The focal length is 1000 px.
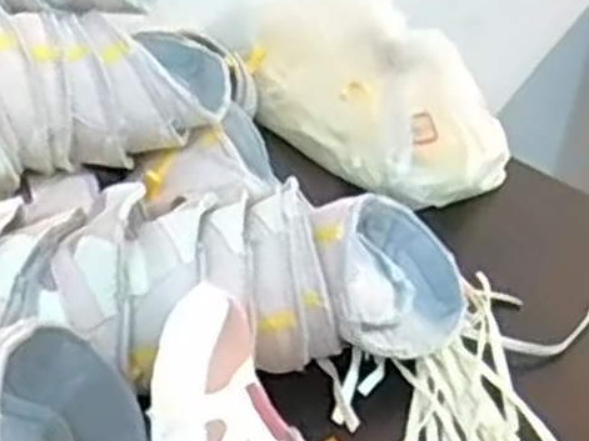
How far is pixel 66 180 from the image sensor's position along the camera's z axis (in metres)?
0.631

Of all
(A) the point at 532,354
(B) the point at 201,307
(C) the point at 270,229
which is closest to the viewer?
(B) the point at 201,307

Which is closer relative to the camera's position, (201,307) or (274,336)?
(201,307)

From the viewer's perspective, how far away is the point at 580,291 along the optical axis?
0.758 m

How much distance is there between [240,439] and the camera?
444 millimetres

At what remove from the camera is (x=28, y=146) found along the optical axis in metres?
0.576

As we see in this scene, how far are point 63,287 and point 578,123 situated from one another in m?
1.331

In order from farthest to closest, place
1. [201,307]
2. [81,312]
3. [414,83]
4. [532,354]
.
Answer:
1. [414,83]
2. [532,354]
3. [81,312]
4. [201,307]

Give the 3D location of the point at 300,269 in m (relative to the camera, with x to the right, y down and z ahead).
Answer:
(0.004, 0.028, 0.569)

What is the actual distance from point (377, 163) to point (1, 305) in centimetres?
37.6

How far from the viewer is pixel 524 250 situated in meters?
0.786

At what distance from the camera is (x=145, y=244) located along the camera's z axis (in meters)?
0.541

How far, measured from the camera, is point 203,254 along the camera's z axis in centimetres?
54.1

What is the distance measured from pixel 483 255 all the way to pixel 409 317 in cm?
17.4

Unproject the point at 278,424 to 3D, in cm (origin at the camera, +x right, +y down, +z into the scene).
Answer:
(-0.8, 9.7, 48.1)

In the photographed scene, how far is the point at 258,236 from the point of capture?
1.844 feet

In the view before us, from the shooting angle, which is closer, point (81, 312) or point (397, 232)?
point (81, 312)

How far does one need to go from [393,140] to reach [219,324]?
37.2 centimetres

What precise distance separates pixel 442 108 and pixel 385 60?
7.1cm

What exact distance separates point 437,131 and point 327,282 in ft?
0.907

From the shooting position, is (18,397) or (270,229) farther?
(270,229)

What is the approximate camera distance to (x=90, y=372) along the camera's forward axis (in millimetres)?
506

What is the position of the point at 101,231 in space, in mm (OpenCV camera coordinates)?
(-100, 6, 521)
